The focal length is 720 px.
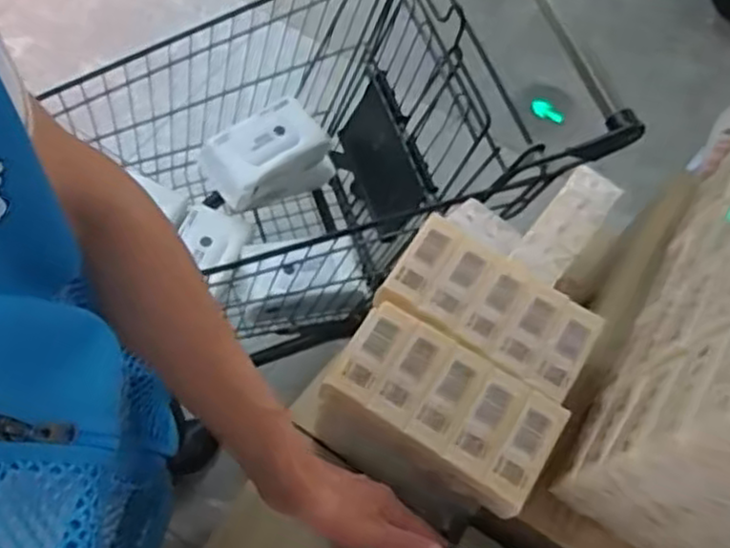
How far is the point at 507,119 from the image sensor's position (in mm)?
1658

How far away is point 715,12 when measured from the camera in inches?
86.51

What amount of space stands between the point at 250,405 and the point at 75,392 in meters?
0.167

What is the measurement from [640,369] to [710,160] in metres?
0.313

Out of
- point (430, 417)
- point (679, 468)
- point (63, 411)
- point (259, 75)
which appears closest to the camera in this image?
point (63, 411)

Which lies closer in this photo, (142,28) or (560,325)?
(560,325)

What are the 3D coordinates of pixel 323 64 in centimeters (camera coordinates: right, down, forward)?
(-6.9, -35.2, 119.5)

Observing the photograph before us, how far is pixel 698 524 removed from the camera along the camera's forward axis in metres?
0.489

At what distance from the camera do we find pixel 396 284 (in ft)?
1.972

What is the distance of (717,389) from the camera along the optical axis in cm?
41.0

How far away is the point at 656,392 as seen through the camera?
499mm

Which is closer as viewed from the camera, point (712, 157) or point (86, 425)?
point (86, 425)

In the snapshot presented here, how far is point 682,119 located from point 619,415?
1817 mm

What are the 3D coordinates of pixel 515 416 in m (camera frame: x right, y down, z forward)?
(0.115, 0.109, 0.566)

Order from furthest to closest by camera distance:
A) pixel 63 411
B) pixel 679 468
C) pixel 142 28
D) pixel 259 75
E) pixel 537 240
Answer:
1. pixel 142 28
2. pixel 259 75
3. pixel 537 240
4. pixel 679 468
5. pixel 63 411

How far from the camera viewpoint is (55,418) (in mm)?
326

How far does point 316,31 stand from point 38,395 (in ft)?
3.022

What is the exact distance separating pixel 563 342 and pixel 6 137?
0.443m

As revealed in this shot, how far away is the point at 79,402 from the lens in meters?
0.337

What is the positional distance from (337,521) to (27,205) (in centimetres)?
29.3

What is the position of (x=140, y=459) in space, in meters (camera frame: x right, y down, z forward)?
(-0.160, 0.133, 0.509)

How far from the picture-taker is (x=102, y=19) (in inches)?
81.96

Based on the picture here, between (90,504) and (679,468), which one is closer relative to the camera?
(90,504)
